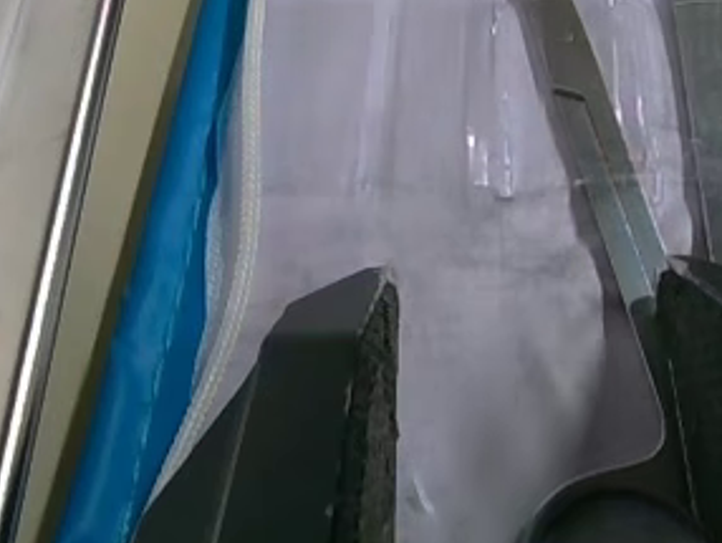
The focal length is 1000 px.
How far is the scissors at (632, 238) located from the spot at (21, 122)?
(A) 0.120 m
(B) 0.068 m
(B) 0.068 m
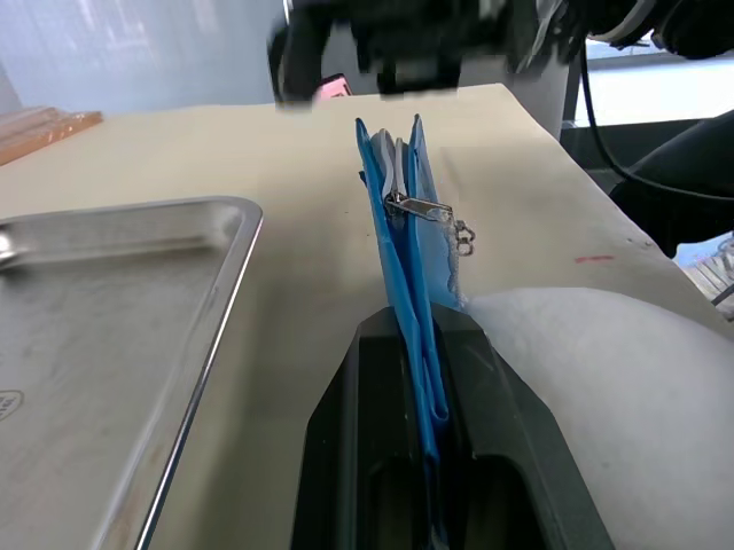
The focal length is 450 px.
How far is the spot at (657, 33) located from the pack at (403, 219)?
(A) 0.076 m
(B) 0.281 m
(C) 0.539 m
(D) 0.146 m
(B) 0.281 m
